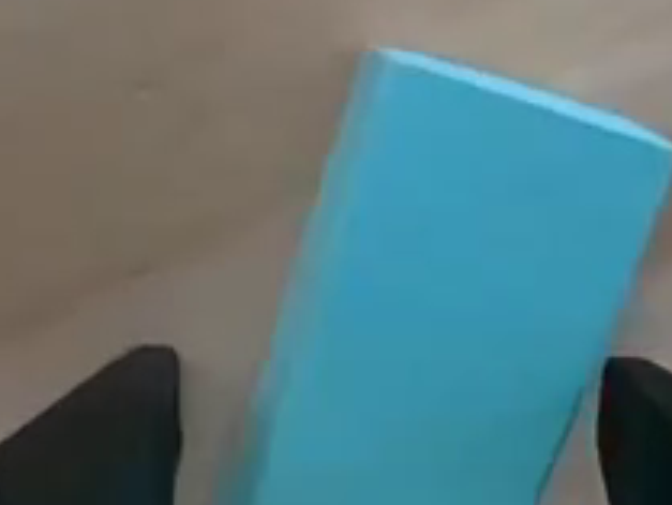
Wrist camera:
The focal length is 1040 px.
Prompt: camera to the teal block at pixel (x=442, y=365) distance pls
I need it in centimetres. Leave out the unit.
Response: 9.2

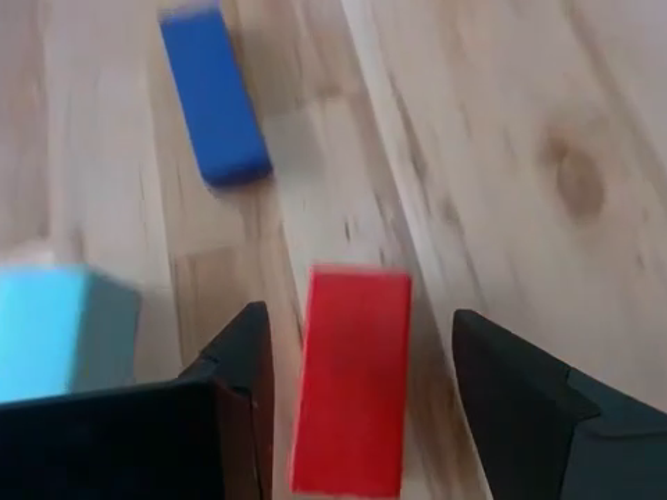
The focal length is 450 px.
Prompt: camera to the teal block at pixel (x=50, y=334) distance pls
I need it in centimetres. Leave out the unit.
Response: 13.2

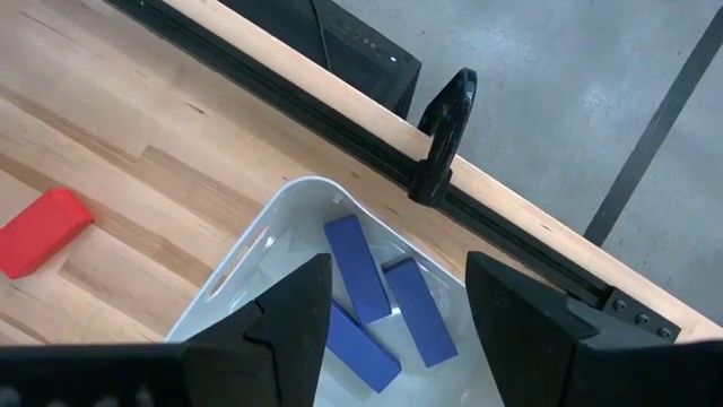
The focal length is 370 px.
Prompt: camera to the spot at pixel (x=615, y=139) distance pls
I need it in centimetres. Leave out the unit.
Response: 119.1

